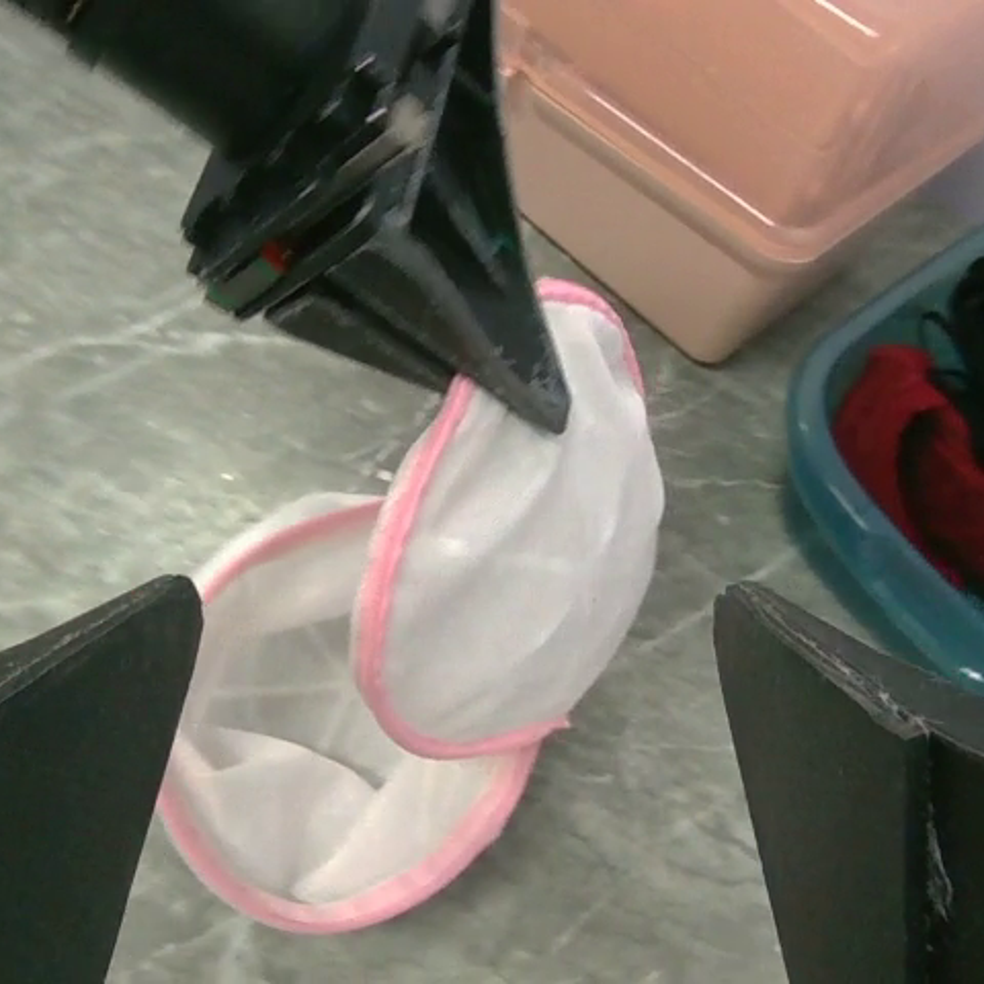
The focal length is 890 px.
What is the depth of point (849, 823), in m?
0.10
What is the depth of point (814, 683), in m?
0.10
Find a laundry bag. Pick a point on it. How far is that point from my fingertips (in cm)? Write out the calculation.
Where the fingertips would meet: pixel (457, 600), depth ~ 14.9 cm
Laundry bag: pixel (423, 605), depth ~ 22.7 cm
Ahead = object depth - fingertip depth = 22.7 - 14.9 = 7.8 cm
Right of the fingertips ~ -1.2 cm
Down from the fingertips ~ 1.1 cm
Distance = sqrt(ahead**2 + right**2 + down**2) = sqrt(7.8**2 + (-1.2)**2 + 1.1**2) = 8.0 cm
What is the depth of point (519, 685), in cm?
25.3
